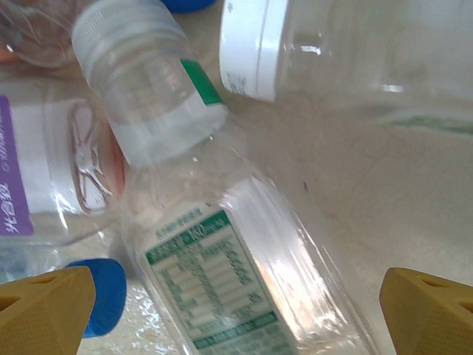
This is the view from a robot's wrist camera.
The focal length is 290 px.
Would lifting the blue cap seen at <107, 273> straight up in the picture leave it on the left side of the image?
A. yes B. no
A
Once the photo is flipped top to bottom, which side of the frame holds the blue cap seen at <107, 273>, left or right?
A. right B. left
B
